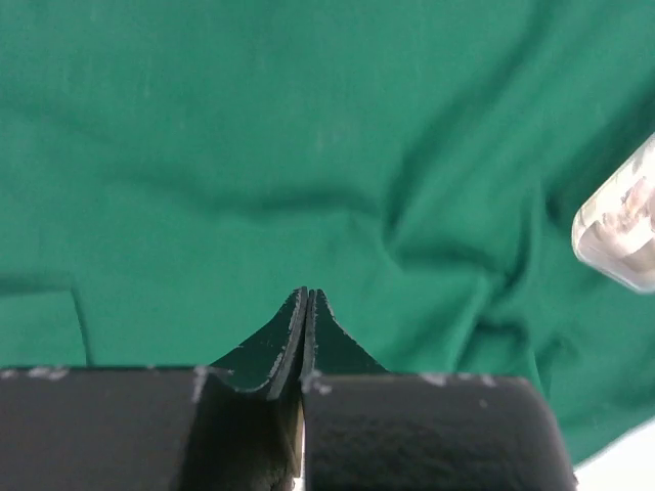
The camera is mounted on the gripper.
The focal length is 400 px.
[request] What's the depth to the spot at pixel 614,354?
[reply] That's 20.8in.
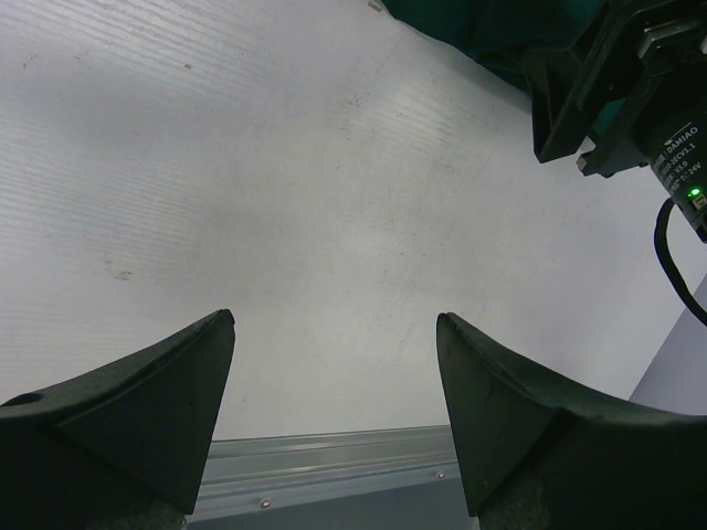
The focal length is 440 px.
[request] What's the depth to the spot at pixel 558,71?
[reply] That's 9.3in.
